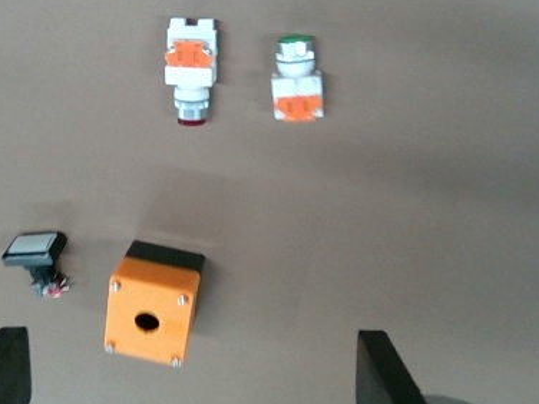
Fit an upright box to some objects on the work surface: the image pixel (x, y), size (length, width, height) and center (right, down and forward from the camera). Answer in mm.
1. orange box: [152, 292]; [81, 73, 63]; [-100, 86, 503] mm

